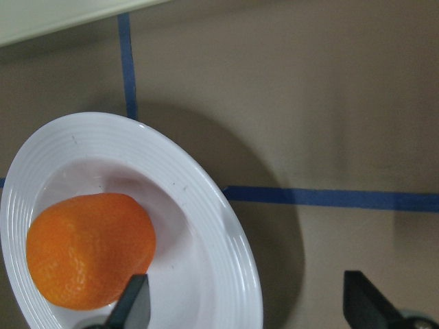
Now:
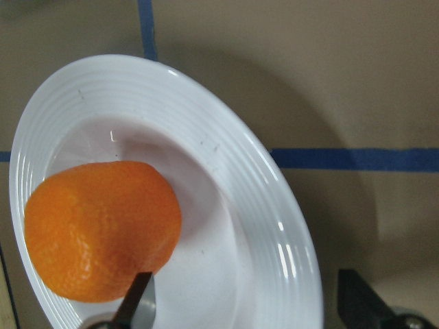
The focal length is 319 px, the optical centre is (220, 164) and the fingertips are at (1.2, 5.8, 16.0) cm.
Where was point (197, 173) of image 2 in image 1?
[169, 204]
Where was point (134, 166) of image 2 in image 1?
[118, 198]
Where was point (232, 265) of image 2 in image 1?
[196, 277]
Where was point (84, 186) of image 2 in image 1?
[80, 217]
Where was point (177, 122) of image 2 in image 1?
[154, 167]
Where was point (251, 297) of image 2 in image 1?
[211, 302]
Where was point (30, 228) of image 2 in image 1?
[32, 250]
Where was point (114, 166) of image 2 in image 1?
[102, 198]
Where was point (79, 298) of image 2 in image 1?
[73, 306]
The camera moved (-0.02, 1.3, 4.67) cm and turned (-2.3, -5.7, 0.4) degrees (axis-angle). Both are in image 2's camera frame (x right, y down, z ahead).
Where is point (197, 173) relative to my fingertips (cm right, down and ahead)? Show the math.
Match in image 1: (169, 204)
Lens distortion: small
Corrected for the turn = (169, 204) rotated by (2.3, 5.7, -0.4) degrees = (202, 191)
Shift in y = 191 − 173 = 18 px
Pixels from centre = 191 − 164 = 27 px
Depth = (focal length × move down − pixels from centre × move ahead) / shift = (319 × 1.3 − 27 × 4.67) / 18 = (414.7 − 126.09) / 18 = 288.61 / 18 = 16.0 cm
Right of the camera = (x − centre x) × depth / focal length = (197 − 220) × 16.0 / 319 = -1.2 cm
Down from the camera = (y − centre y) × depth / focal length = (173 − 164) × 16.0 / 319 = 0.5 cm
From the fingertips = (right, down, depth) − fingertips = (-1.2, 0.5, 16.0) − (1.2, 5.8, 16.0) = (-2.4, -5.3, 0.0) cm
Between the fingers? no
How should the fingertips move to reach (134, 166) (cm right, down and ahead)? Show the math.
Match in image 1: (118, 198)
Lens distortion: small
Corrected for the turn = (118, 198) rotated by (2.3, 5.7, -0.4) degrees = (152, 185)
Shift in y = 185 − 166 = 19 px
Pixels from centre = 185 − 164 = 21 px
Depth = (focal length × move down − pixels from centre × move ahead) / shift = (319 × 1.3 − 21 × 4.67) / 19 = (414.7 − 98.07) / 19 = 316.63 / 19 = 16.7 cm
Right of the camera = (x − centre x) × depth / focal length = (134 − 220) × 16.7 / 319 = -4.5 cm
Down from the camera = (y − centre y) × depth / focal length = (166 − 164) × 16.7 / 319 = 0.1 cm
From the fingertips = (right, down, depth) − fingertips = (-4.5, 0.1, 16.7) − (1.2, 5.8, 16.0) = (-5.7, -5.7, 0.7) cm
Between the fingers? no
